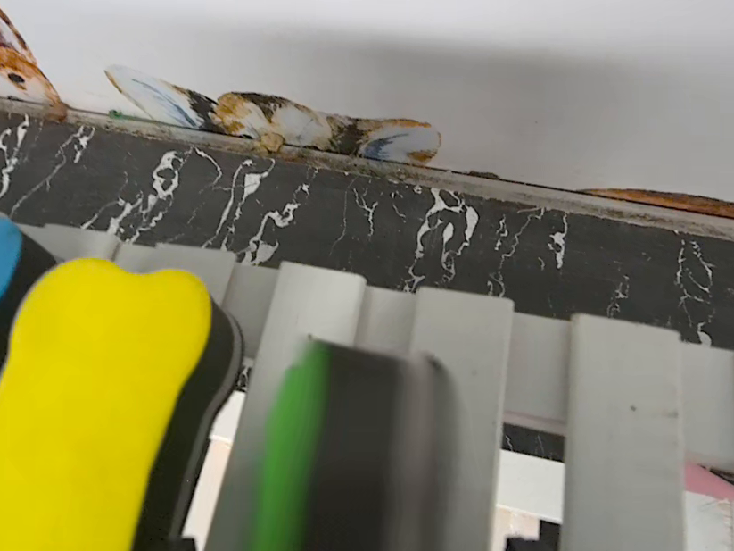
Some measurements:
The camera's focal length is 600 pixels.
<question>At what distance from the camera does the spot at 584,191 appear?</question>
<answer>474 millimeters</answer>
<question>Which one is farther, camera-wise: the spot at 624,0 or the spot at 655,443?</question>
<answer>the spot at 624,0</answer>
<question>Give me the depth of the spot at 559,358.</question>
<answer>123 millimeters</answer>
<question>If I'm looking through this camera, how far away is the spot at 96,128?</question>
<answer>537 millimeters</answer>
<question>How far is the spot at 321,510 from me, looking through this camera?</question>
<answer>100 millimeters</answer>
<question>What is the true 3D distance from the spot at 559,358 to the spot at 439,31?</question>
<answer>302 millimeters</answer>
